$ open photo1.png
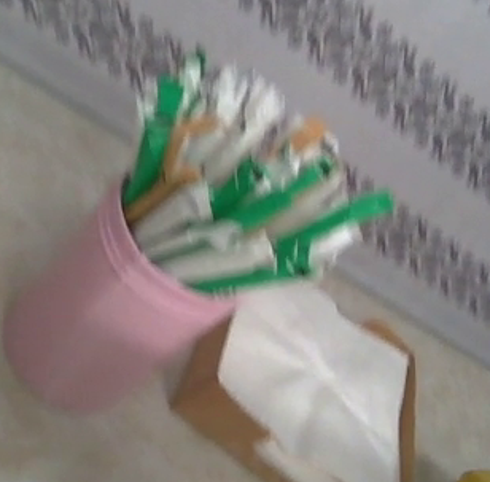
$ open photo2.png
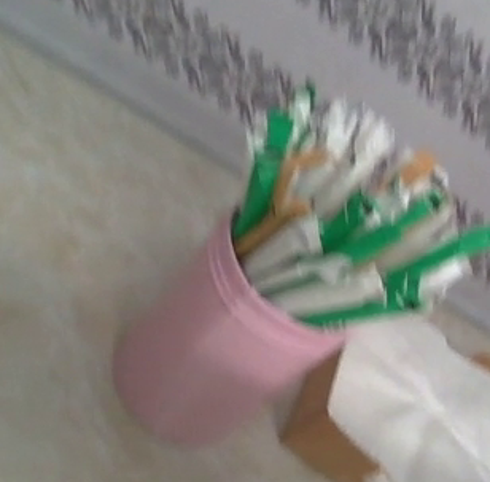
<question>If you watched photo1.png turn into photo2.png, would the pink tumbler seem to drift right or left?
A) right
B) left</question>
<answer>A</answer>
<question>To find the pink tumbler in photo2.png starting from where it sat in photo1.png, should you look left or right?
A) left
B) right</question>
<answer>B</answer>
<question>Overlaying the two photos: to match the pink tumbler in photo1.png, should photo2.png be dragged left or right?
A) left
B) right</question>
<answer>A</answer>
